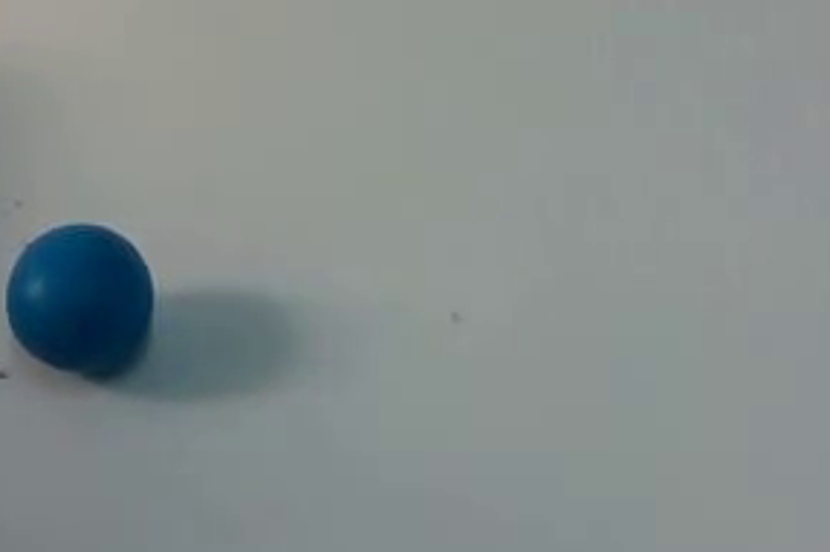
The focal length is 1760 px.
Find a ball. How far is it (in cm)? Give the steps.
Pixel: (76, 299)
Endpoints: (80, 223), (80, 374)
Apparent size = 374 - 223 = 151 px
Real size: about 4.1 cm
Depth = focal length * real size / apparent size = 1760 * 4.1 / 151 = 47.8 cm
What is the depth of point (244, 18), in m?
0.59
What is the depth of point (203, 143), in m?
0.55
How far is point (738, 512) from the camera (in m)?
0.43
